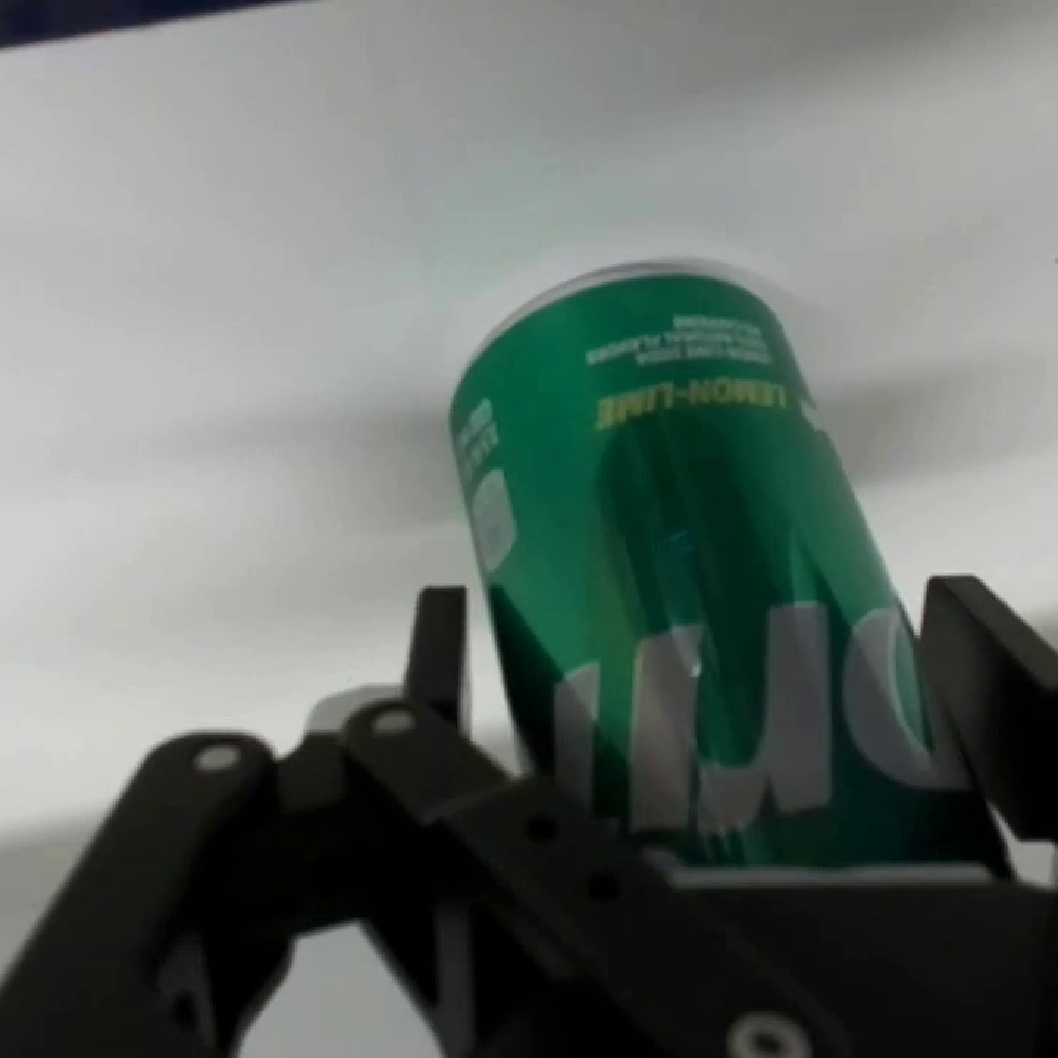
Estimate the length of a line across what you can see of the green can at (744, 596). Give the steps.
Real size ≈ 5.5 cm
Edges: (507, 691), (876, 545)
Size in the image = √((876 − 507)² + (691 − 545)²) = 397 px
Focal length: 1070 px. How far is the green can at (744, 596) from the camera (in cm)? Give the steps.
Depth = focal length × real size ÷ size in the image = 1070 × 5.5 ÷ 397 = 14.8 cm
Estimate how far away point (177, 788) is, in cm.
10.7
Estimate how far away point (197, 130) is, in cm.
12.8
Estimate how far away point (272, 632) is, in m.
0.240
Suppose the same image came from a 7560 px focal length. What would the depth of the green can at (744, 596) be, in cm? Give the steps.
Depth = focal length × real size ÷ size in the image = 7560 × 5.5 ÷ 397 = 104.7 cm
